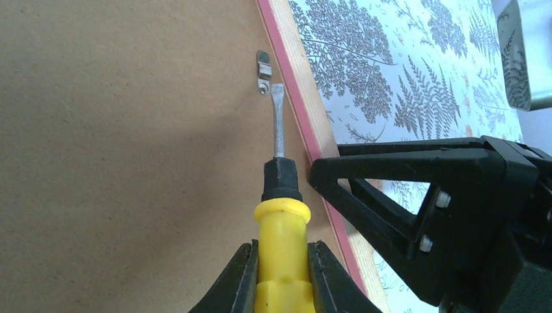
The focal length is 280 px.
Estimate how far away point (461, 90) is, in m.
0.353
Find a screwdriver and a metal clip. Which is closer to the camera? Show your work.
Screwdriver: pixel (282, 213), depth: about 8.8 cm
Metal clip: pixel (263, 59), depth: about 15.2 cm
Comparison: 8.8 < 15.2
Answer: screwdriver
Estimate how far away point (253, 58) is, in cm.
14.9
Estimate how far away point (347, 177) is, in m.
0.139
